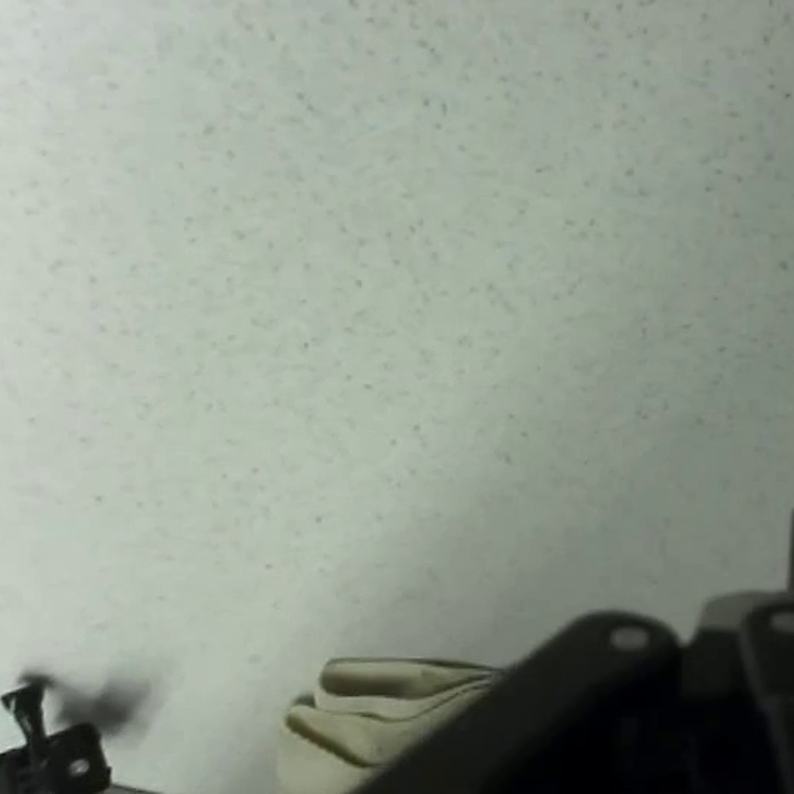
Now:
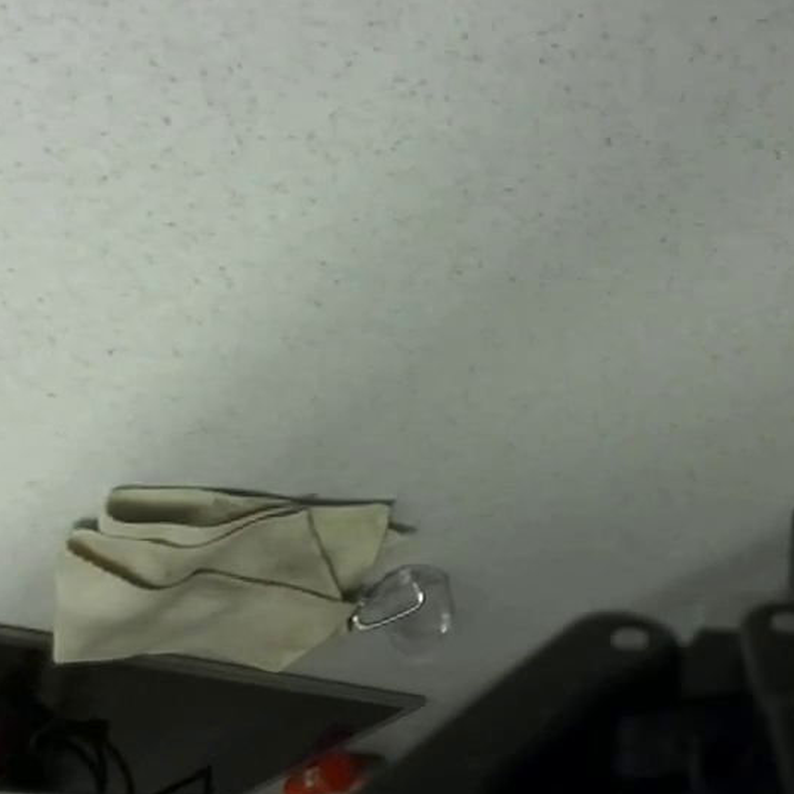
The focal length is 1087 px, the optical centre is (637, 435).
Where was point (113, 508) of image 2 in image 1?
[327, 682]
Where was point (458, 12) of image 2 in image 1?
[621, 148]
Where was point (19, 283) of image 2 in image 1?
[236, 455]
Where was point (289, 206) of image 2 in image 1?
[474, 360]
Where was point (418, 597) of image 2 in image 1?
hidden
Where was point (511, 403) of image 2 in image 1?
[709, 557]
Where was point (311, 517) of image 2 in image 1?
hidden
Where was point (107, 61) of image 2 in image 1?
[303, 231]
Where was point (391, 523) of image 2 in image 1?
hidden
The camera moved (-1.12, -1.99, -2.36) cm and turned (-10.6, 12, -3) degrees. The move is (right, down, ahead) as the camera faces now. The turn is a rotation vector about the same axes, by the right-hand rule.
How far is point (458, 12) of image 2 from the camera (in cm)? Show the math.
Match in image 1: (621, 148)
Lens distortion: small
Without the rotation = (621, 148) rotated by (10.6, -12, 3) degrees = (401, -99)
Disparity in y = -99 − 12 = -111 px
Pixels from centre = -99 − 435 = -534 px
Depth = (focal length × move down − pixels from centre × move ahead) / disparity = (1087 × (-1.99) − (-534) × (-2.36)) / (-111) = (-2163.13 − 1260.24) / (-111) = -3423.37 / (-111) = 30.8 cm
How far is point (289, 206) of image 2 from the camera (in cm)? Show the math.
Match in image 1: (474, 360)
Lens distortion: small
Without the rotation = (474, 360) rotated by (10.6, -12, 3) degrees = (230, 126)
Disparity in y = 126 − 206 = -80 px
Pixels from centre = 126 − 435 = -309 px
Depth = (focal length × move down − pixels from centre × move ahead) / disparity = (1087 × (-1.99) − (-309) × (-2.36)) / (-80) = (-2163.13 − 729.24) / (-80) = -2892.37 / (-80) = 36.2 cm
